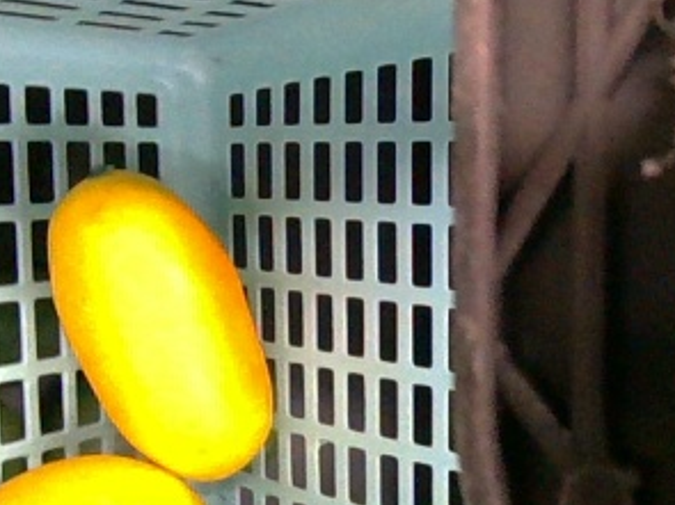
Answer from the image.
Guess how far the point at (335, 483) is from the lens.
about 33.1 cm
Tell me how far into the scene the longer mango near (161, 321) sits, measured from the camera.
about 30.3 cm
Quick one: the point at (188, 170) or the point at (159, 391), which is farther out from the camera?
the point at (188, 170)
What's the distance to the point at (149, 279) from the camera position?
about 30.2 cm
